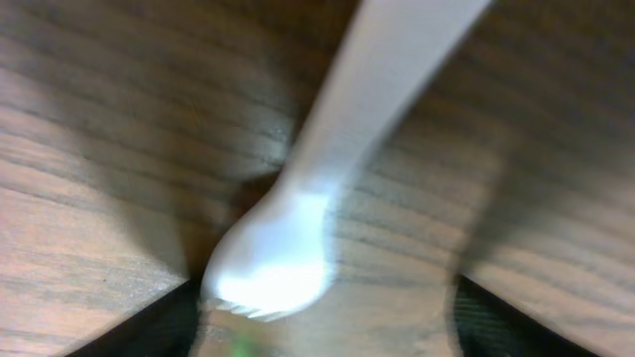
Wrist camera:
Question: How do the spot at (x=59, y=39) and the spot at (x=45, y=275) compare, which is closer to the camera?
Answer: Pretty sure it's the spot at (x=59, y=39).

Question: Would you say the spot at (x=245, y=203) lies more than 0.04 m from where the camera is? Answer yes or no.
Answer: Yes.

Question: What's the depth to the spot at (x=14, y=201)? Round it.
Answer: Depth: 0.07 m.

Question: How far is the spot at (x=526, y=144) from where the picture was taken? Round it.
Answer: Somewhere near 0.07 m.

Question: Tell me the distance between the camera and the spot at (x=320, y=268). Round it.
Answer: Roughly 0.09 m.

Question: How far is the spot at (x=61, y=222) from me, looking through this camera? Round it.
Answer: Looks like 0.08 m.

